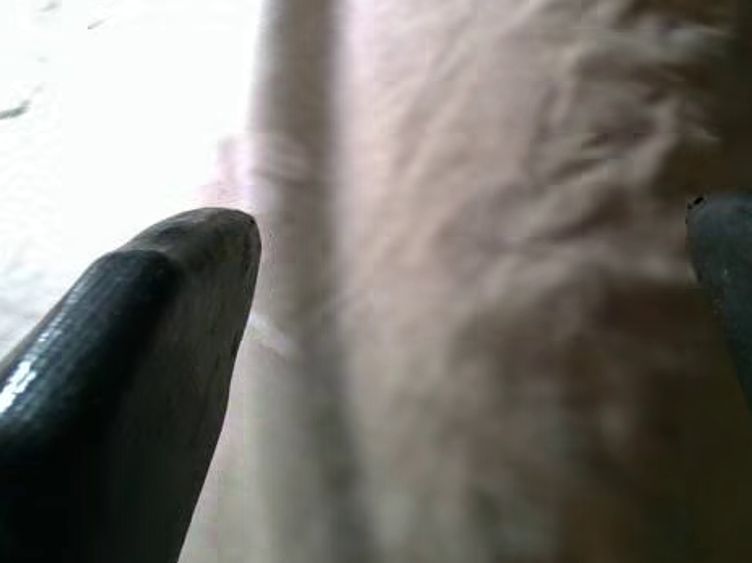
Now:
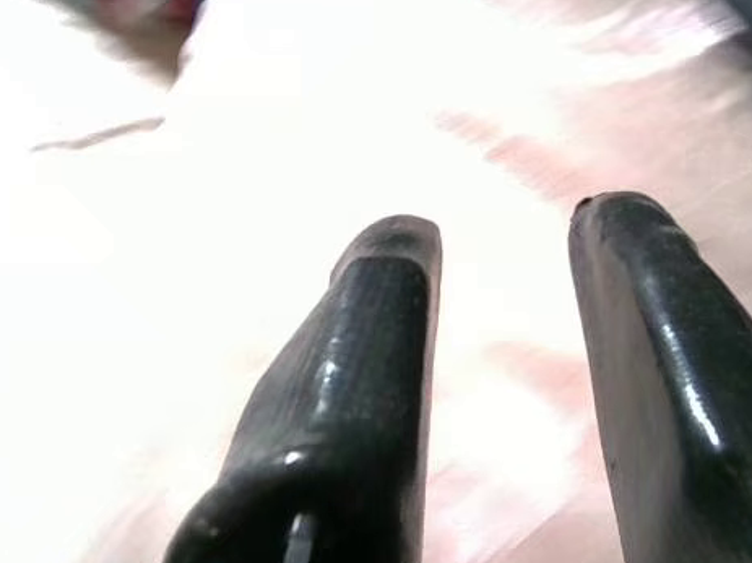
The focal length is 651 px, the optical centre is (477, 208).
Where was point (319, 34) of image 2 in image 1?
out of view
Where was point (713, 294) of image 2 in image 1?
on the gripper
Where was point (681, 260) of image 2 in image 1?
on the gripper
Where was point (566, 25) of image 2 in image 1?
out of view
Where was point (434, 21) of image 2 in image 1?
out of view
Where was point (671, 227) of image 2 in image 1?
on the gripper
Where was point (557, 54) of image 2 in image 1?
out of view
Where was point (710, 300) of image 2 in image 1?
on the gripper
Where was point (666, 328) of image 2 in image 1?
on the gripper
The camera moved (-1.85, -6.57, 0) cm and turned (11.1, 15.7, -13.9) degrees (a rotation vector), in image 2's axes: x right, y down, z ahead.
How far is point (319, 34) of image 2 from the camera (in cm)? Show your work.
In image 1: out of view, so can't triangulate
Depth ~ 35.9 cm
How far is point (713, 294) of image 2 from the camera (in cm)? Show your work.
In image 1: it moves with the camera, so can't triangulate
Depth ~ 6.7 cm
